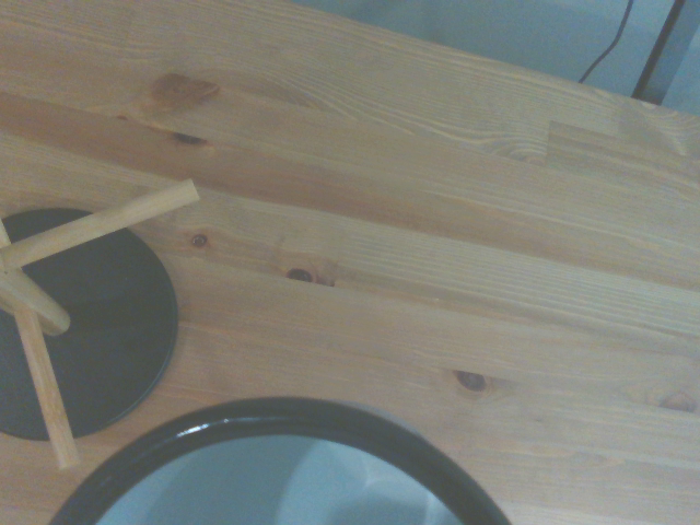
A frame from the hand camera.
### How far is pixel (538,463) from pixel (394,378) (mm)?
133 millimeters

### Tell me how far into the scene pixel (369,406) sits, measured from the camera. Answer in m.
0.501 meters

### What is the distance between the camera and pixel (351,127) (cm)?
53.9 centimeters

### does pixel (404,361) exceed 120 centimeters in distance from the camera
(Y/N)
N

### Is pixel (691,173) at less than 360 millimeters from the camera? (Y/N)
N

